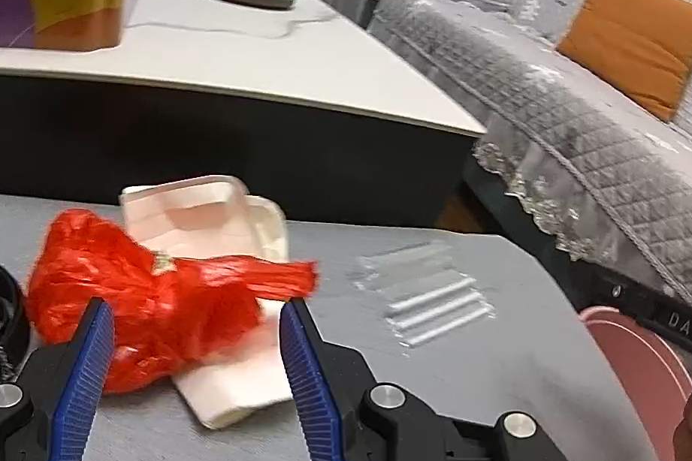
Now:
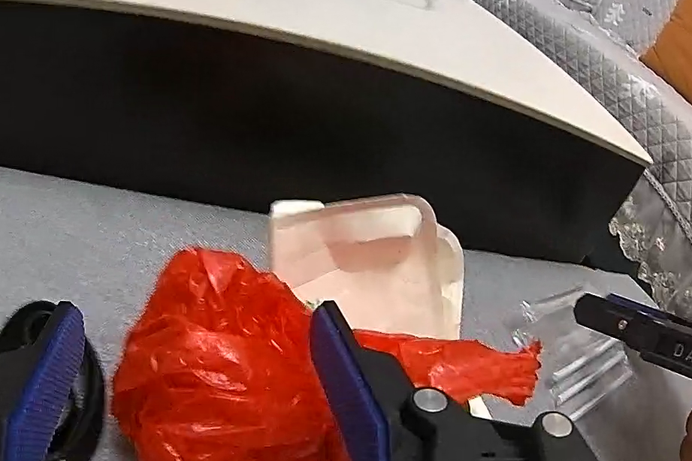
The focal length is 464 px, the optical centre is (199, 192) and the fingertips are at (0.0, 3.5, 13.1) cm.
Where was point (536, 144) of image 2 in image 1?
[372, 135]
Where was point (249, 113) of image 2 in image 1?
[121, 135]
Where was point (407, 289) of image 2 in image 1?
[234, 241]
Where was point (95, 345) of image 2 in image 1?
[17, 280]
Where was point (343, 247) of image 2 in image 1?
[176, 213]
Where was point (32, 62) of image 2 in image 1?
out of view
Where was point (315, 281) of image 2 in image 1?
[160, 237]
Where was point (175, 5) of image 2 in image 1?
[65, 68]
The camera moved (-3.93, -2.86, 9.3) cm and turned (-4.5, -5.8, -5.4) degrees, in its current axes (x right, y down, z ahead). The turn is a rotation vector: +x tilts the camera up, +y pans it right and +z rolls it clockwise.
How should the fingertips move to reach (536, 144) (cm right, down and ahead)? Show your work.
Match in image 1: (372, 135)
Lens distortion: too large to triangulate
Estimated depth: about 20.0 cm
Right of the camera: about 18.2 cm
Down from the camera: about -2.6 cm
From the fingertips = (right, down, depth) - fingertips = (18.2, -2.6, 20.0) - (0.0, 3.5, 13.1) = (18.2, -6.1, 6.9) cm
Would the fingertips close on that exact spot? no
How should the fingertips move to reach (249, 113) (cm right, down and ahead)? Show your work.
Match in image 1: (121, 135)
Lens distortion: small
Without the rotation = (121, 135) rotated by (4.5, 5.8, 5.4) degrees = (175, 94)
Shift in x = 175 - 249 = -74 px
Pixels from centre = 175 - 199 = -24 px
Depth = (focal length * move right - pixels from centre * move ahead) / shift = (464 * (-3.93) - (-24) * 9.3) / (-74) = (-1823.52 - (-223.2)) / (-74) = -1600.32 / (-74) = 21.6 cm
Right of the camera = (x - centre x) * depth / focal length = (249 - 199) * 21.6 / 464 = 2.3 cm
Down from the camera = (y - centre y) * depth / focal length = (113 - 192) * 21.6 / 464 = -3.7 cm
From the fingertips = (right, down, depth) - fingertips = (2.3, -3.7, 21.6) - (0.0, 3.5, 13.1) = (2.3, -7.2, 8.5) cm
Would the fingertips close on that exact spot? no
